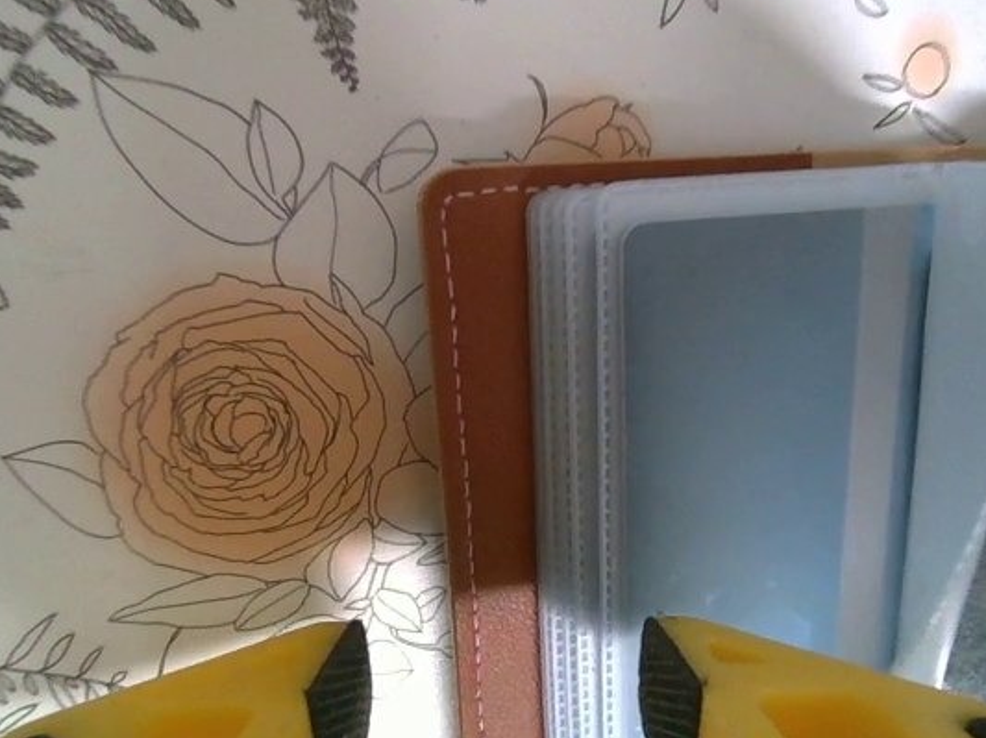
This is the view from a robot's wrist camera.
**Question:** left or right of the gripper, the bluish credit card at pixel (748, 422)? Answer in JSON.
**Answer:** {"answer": "right"}

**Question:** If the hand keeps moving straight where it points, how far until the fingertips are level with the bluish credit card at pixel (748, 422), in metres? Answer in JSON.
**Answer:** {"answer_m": 0.025}

